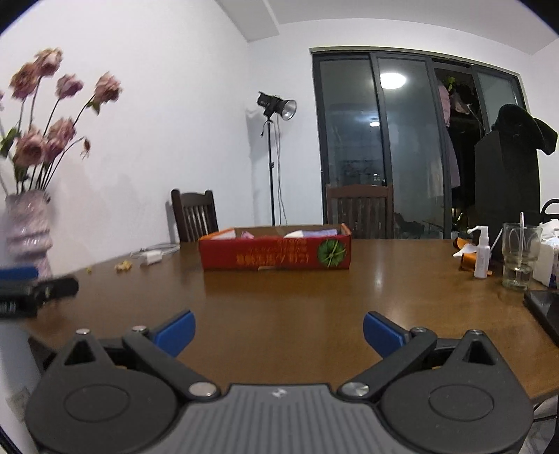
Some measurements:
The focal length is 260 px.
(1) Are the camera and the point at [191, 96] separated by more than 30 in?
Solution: yes
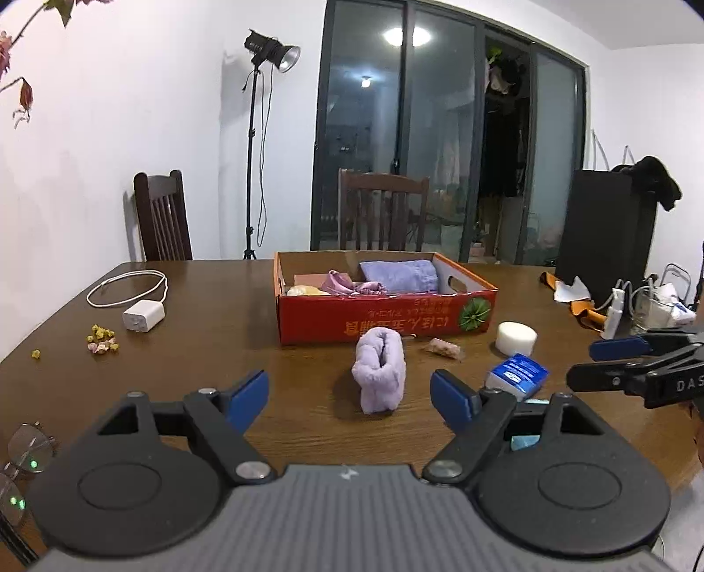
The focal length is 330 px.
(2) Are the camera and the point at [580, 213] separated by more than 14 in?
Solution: yes
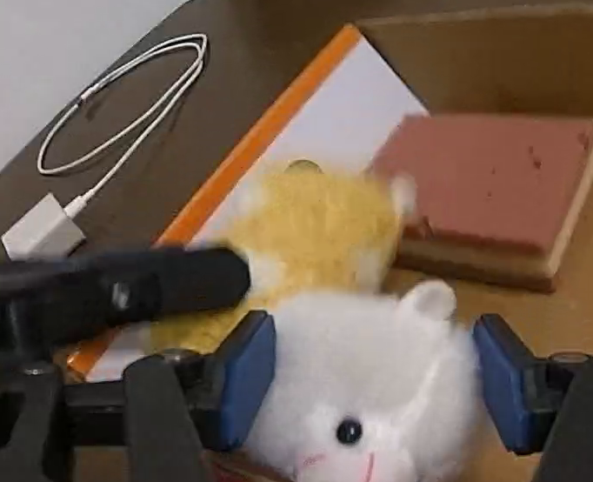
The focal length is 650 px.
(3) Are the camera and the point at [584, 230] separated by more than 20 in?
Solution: no
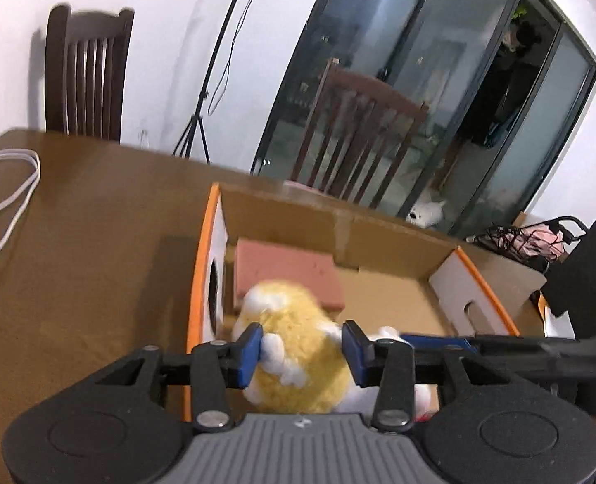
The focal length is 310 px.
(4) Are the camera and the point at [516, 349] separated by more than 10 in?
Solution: no
